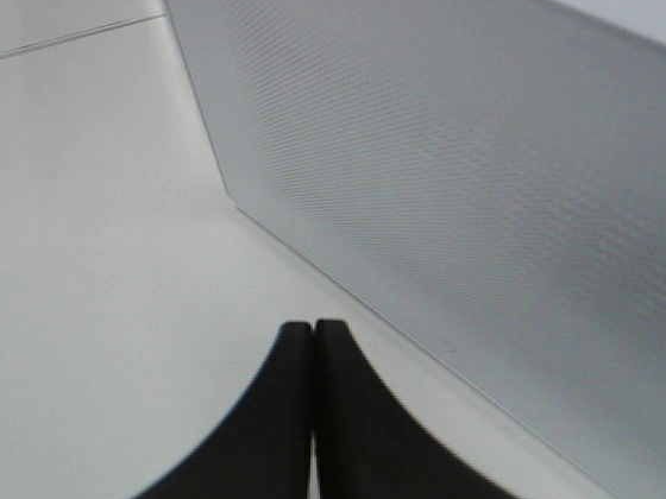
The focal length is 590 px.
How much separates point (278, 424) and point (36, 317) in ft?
1.15

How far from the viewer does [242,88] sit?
280mm

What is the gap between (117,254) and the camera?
1.313 ft

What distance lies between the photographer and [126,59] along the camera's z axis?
50.1 centimetres

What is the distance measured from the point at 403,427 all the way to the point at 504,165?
0.417 ft

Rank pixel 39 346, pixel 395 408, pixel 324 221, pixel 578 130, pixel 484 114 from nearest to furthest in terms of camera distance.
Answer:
pixel 395 408 → pixel 578 130 → pixel 484 114 → pixel 324 221 → pixel 39 346

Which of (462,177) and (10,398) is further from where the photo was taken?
(10,398)

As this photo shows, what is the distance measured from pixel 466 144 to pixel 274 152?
0.14 meters

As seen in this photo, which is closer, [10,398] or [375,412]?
[375,412]

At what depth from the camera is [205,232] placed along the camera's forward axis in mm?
407

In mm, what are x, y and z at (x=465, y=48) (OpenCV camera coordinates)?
(38, -57, 166)

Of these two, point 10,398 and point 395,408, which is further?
point 10,398

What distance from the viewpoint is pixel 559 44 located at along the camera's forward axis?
145mm

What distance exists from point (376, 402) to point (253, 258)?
314 millimetres

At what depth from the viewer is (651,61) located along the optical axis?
13.2cm

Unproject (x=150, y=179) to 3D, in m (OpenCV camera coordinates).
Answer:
(-0.137, -0.052, 0.433)

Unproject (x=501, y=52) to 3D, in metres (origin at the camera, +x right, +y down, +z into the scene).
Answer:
(0.046, -0.053, 0.158)

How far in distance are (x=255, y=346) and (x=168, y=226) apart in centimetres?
11.3

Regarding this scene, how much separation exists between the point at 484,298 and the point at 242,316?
171 millimetres

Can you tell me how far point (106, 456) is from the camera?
1.091ft

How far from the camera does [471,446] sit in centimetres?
33.0

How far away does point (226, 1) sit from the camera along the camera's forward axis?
235 mm

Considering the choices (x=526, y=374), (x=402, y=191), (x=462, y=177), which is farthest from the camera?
(x=526, y=374)
